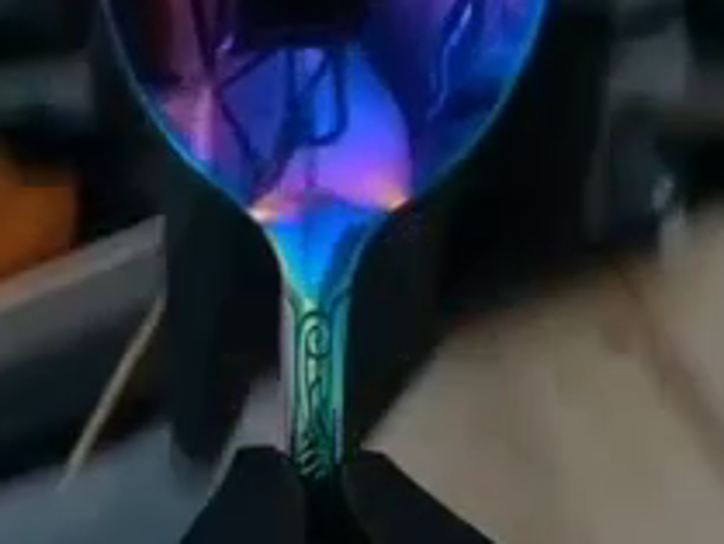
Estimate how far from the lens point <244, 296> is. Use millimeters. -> around 191 millimeters
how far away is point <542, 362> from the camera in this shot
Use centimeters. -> around 44.9 centimeters
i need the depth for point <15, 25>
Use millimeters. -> around 222 millimeters
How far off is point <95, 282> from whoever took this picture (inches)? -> around 22.6 inches
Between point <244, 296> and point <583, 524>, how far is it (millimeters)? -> around 219 millimeters
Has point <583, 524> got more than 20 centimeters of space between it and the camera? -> yes
